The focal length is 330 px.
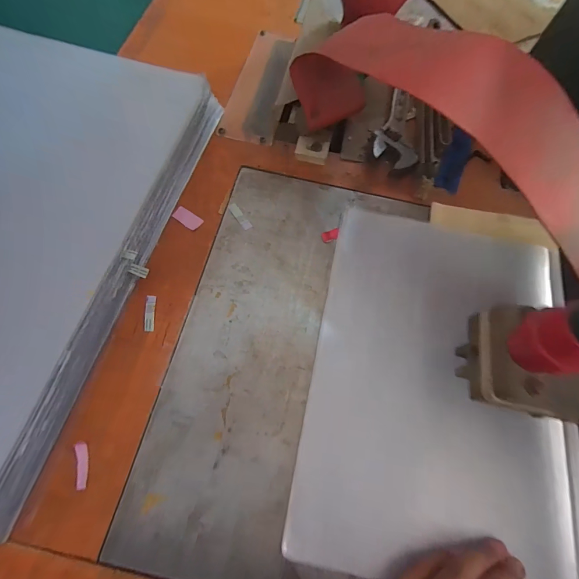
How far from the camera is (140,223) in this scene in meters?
0.320

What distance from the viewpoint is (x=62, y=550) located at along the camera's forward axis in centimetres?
25.1

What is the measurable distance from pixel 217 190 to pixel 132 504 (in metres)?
0.317

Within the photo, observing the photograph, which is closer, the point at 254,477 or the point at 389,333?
the point at 254,477

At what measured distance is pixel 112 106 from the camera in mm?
441

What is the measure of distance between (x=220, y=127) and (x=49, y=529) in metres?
0.442

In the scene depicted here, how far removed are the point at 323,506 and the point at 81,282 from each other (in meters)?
0.328

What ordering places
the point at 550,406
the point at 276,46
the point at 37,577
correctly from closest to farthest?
the point at 550,406
the point at 37,577
the point at 276,46

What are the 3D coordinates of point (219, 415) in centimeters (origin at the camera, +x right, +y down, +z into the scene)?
(-6.2, 11.2, 29.0)

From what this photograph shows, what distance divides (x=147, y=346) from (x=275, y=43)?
47.5 cm

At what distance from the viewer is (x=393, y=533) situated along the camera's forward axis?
262mm

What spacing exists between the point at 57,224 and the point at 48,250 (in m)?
0.035

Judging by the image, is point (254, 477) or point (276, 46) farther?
point (276, 46)

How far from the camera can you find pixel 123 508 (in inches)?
10.29

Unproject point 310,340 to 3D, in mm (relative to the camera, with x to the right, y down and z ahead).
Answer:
(21, 50, 320)

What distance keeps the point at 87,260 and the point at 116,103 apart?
240 millimetres

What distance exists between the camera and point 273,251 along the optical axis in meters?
0.354

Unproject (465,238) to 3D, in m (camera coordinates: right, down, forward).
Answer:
(0.192, -0.056, 0.355)

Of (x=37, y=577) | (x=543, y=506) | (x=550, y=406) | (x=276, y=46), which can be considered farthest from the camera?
(x=276, y=46)

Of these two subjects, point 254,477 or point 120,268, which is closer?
point 254,477

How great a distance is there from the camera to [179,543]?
0.832 feet

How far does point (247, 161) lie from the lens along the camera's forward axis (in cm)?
40.6

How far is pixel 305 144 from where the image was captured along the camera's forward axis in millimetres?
404
